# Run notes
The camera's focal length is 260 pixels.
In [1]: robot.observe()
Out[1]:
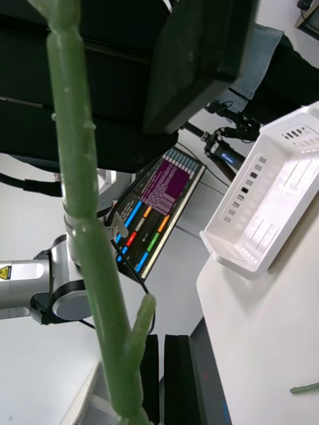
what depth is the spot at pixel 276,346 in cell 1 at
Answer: 1.4 feet
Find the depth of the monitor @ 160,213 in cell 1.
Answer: 6.7 feet
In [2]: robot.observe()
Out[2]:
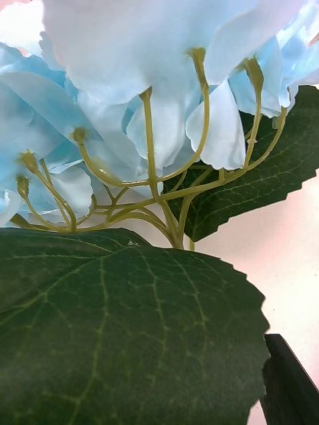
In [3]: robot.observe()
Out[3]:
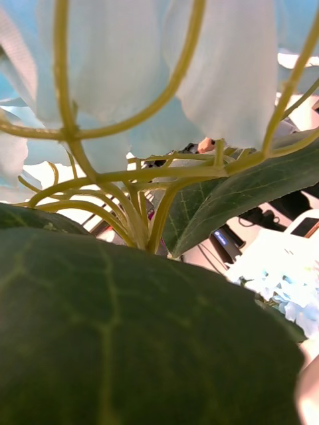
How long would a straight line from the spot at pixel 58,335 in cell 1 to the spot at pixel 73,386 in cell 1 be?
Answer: 1.9 feet
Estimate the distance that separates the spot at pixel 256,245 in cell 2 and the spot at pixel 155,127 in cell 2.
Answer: 0.3 feet
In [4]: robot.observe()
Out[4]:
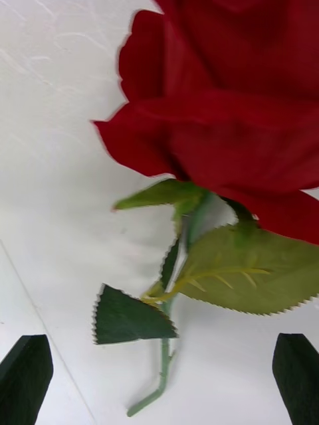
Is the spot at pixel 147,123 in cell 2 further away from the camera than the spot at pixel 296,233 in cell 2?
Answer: no
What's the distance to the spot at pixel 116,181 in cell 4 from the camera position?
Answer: 0.4 feet
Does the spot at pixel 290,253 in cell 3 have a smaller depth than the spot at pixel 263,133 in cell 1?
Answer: yes
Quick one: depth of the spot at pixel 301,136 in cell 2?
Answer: 0.3 feet
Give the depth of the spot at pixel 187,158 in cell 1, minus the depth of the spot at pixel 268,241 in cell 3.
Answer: 5.1 feet
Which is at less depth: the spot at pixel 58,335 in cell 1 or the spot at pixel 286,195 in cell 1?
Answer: the spot at pixel 286,195 in cell 1
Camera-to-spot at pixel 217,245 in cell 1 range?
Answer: 2.2 feet
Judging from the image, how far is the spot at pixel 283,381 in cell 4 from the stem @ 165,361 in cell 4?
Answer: 0.3 feet
